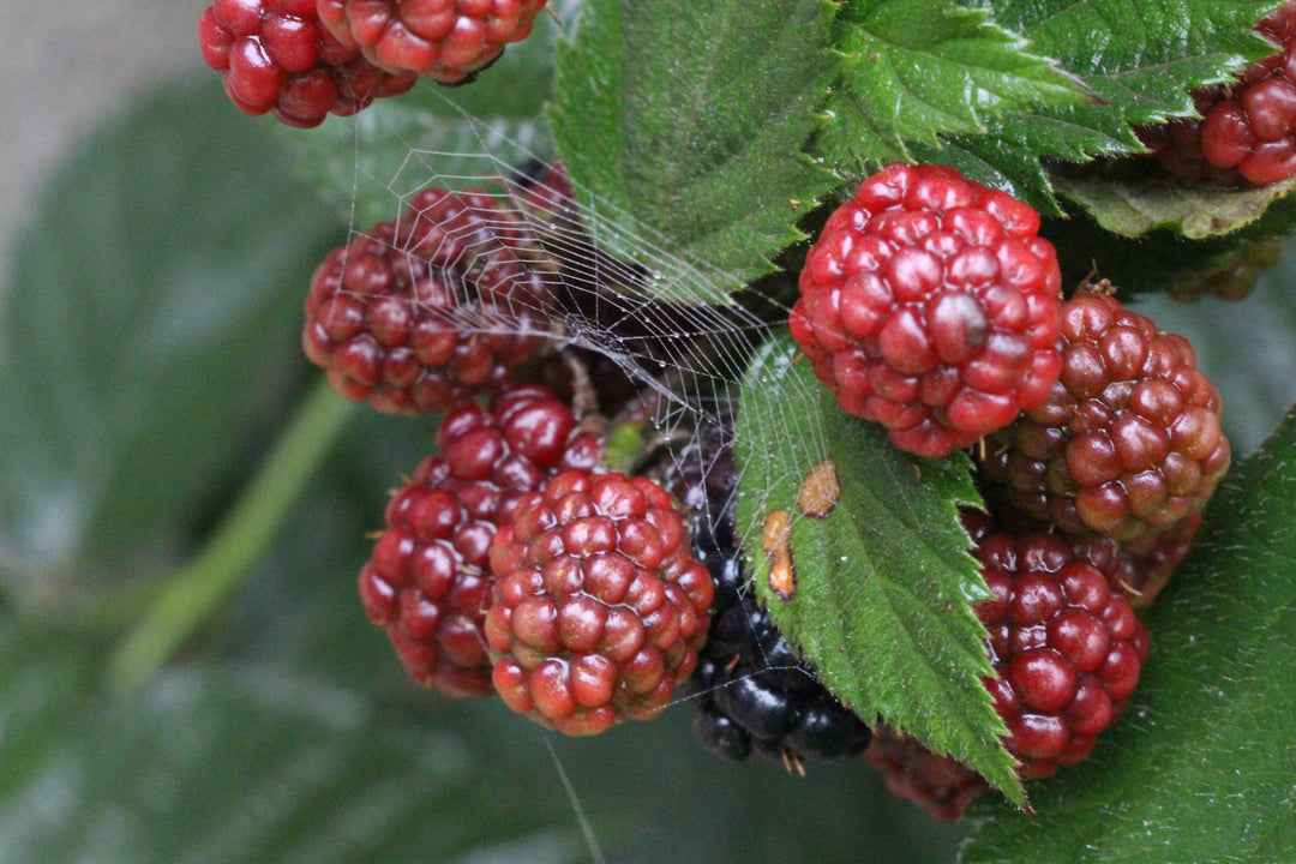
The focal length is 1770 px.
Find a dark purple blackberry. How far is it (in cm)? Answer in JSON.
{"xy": [750, 642], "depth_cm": 11.4}
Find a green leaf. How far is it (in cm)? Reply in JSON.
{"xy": [869, 565], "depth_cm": 10.8}
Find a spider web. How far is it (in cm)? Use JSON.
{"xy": [598, 295], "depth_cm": 11.7}
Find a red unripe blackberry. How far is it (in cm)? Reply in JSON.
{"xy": [463, 528], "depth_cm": 11.7}
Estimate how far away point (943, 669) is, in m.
0.10
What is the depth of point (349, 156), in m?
0.15
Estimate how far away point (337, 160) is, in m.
0.15
